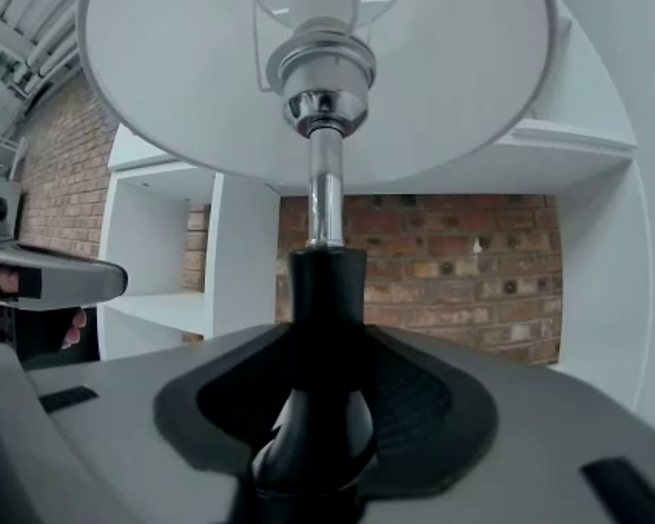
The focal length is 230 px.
Tell me: pixel (x=239, y=213) or pixel (x=324, y=147), which is nearer the camera?
Answer:
Pixel (x=324, y=147).
Tell me: pixel (x=207, y=315) or pixel (x=255, y=262), which is nearer the camera?
Answer:
Pixel (x=207, y=315).
Tell me: pixel (x=452, y=316) or pixel (x=198, y=182), which is nearer the camera?
Answer:
Pixel (x=198, y=182).
how far between pixel (x=324, y=147) and pixel (x=255, y=262)
Measure in mm.
Answer:
347 mm or so.
